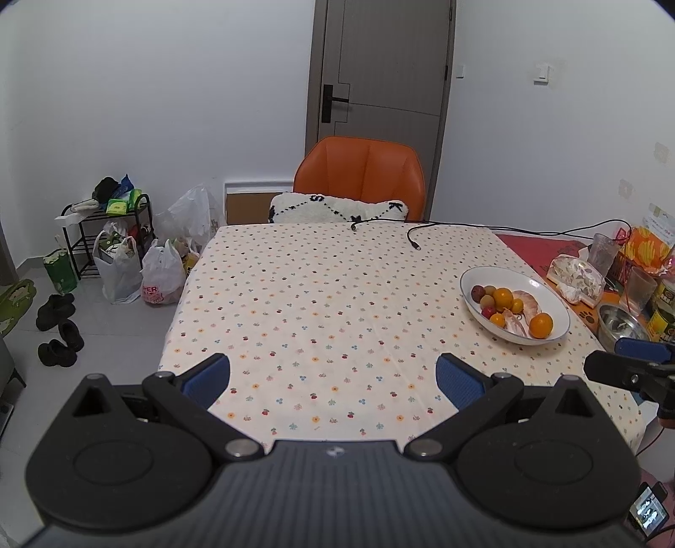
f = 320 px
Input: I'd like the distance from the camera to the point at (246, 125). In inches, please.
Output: 64.0
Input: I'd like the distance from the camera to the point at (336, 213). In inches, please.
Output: 41.6
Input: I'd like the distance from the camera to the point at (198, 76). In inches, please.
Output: 55.0
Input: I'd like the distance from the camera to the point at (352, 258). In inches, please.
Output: 23.8
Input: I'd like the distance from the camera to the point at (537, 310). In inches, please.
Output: 17.7
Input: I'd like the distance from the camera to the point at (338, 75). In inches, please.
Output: 60.7
